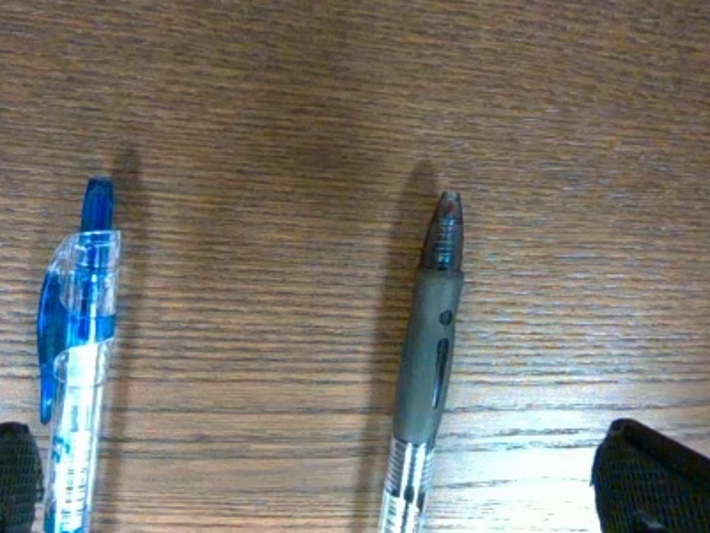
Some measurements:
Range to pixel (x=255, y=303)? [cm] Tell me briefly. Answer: Roughly 13.0 centimeters.
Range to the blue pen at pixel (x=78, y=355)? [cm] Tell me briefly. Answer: Roughly 11.6 centimeters.
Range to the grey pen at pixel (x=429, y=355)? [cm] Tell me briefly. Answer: Roughly 12.8 centimeters.
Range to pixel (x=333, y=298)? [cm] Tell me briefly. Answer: Roughly 13.3 centimeters.
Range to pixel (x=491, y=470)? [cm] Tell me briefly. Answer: Roughly 14.8 centimeters.
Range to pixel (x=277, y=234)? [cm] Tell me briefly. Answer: Roughly 12.7 centimeters.
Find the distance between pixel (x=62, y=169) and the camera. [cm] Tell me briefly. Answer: It's 11.8 centimeters away.
